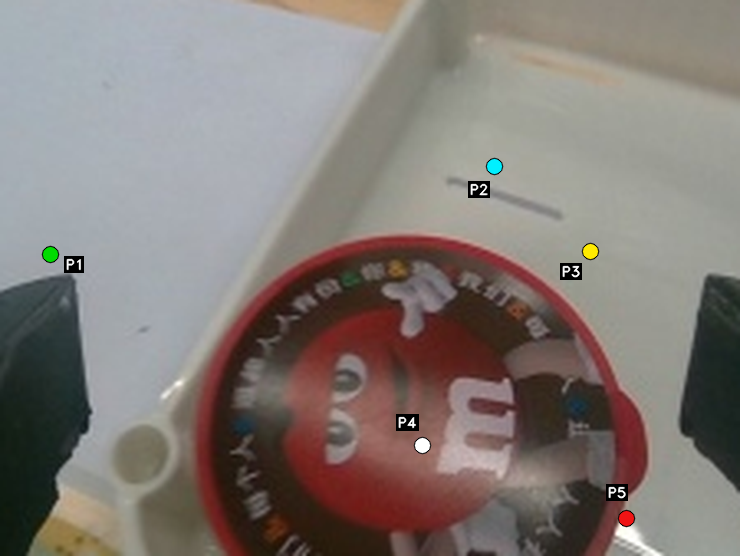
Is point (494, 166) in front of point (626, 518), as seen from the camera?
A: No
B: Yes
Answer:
A
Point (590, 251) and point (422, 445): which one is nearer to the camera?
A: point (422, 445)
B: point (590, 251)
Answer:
A
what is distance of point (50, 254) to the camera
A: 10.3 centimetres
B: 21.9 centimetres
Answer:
B
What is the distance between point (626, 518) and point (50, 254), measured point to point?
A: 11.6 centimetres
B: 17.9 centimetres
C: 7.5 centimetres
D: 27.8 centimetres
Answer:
B
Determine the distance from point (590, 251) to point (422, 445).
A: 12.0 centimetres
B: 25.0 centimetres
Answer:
A
